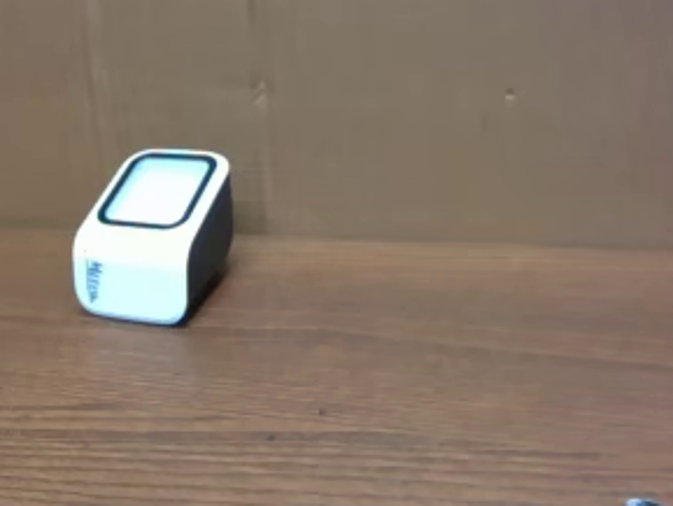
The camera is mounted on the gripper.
larger camera distance the spot at pixel (175, 304) or the spot at pixel (245, 225): The spot at pixel (245, 225).
depth to the spot at pixel (96, 113): 646 mm.
straight-line distance the brown cardboard wall at (550, 36) to the spot at pixel (122, 399): 392 mm.
viewer distance to the brown cardboard wall at (550, 36): 567 mm.
the spot at pixel (89, 476) distance from viewpoint: 376 mm.
the spot at pixel (241, 341) observed depth: 497 mm.
the spot at pixel (399, 278) observed depth: 577 mm.
the spot at pixel (122, 399) observed depth: 438 mm.
